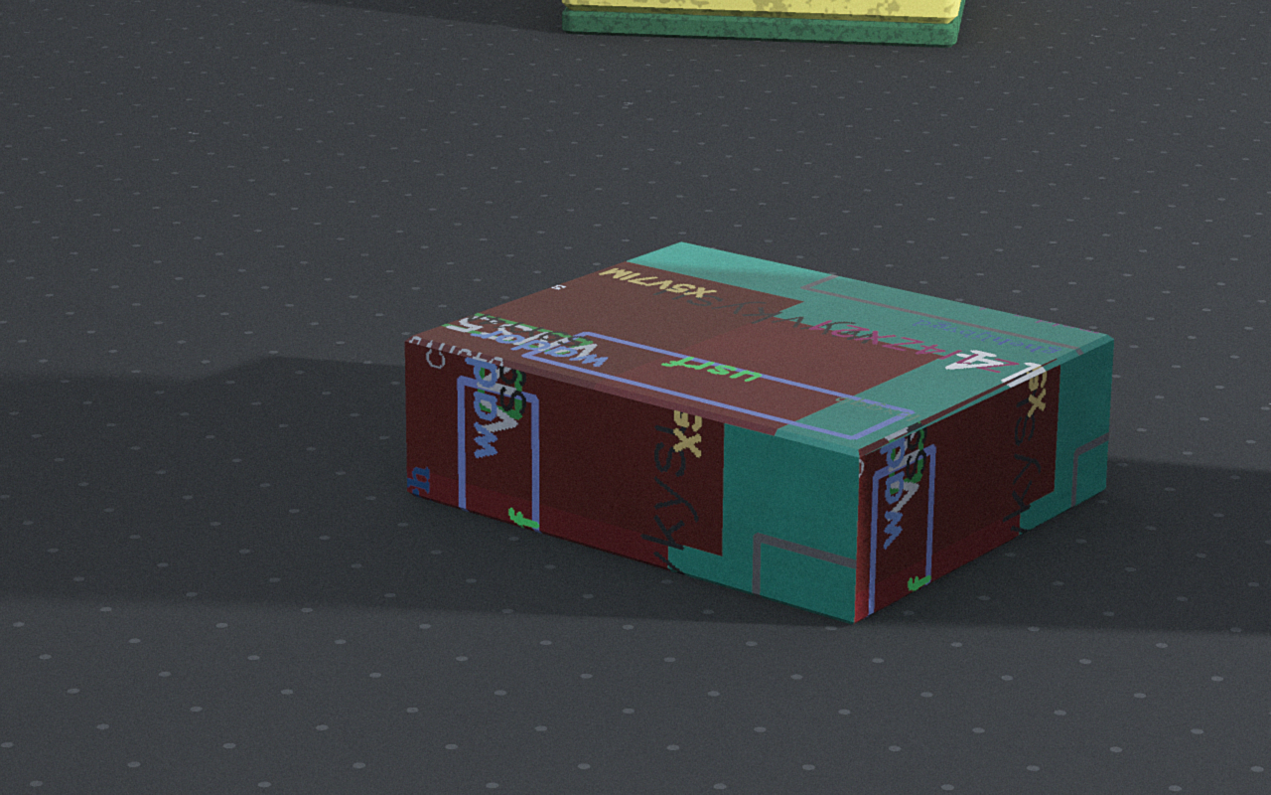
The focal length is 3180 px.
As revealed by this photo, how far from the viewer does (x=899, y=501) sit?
44.9 cm

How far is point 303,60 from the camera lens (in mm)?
789

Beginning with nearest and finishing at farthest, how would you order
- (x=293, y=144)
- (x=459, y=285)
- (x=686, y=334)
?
(x=686, y=334) < (x=459, y=285) < (x=293, y=144)

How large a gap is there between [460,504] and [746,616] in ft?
0.194

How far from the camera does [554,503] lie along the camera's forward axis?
18.75 inches

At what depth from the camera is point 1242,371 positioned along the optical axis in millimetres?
558

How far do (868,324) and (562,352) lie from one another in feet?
0.163

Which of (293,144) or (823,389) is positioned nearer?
(823,389)

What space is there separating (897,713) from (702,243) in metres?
0.227

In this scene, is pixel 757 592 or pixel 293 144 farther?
pixel 293 144

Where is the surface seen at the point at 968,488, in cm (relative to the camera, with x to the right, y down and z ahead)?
(4.9, 1.3, 46.4)

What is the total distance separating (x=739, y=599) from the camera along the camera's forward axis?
0.456 meters

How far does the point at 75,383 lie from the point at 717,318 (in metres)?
0.121

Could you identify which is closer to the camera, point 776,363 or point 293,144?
point 776,363

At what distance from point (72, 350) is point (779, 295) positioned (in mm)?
136

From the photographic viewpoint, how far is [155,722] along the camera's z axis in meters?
0.415

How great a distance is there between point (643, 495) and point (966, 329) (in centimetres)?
6.2

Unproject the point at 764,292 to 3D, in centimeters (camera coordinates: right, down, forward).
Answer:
(2.1, -1.7, 51.0)

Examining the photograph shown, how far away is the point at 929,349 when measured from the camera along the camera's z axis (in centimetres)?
48.3

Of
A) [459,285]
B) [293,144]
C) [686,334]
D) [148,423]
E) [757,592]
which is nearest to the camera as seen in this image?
[757,592]

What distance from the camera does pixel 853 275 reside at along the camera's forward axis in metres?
0.613

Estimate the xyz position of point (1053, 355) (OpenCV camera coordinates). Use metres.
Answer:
(0.063, -0.006, 0.480)

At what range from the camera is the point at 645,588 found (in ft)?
1.509
